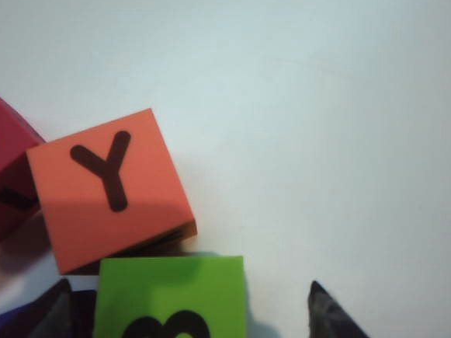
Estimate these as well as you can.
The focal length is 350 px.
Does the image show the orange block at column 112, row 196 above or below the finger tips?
In the image, the orange block at column 112, row 196 is above the finger tips.

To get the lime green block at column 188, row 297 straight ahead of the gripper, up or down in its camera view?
Nudge it down.

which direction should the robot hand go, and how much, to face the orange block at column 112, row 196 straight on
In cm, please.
I'd say 3.3 centimetres to the left and 0.1 centimetres up.

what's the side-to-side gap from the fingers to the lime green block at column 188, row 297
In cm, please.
My estimate is 0.3 centimetres to the left.

